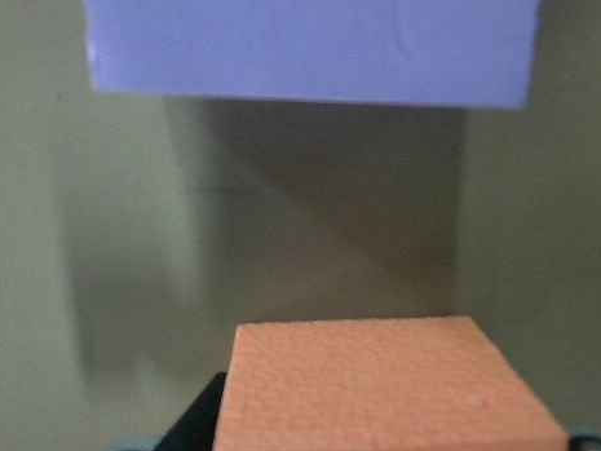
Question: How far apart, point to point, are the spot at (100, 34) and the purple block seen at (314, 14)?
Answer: 1.2 inches.

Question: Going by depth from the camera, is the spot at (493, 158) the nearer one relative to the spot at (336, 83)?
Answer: No.

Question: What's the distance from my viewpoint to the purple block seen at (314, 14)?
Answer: 3.3 inches.

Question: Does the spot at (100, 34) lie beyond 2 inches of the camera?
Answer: Yes.

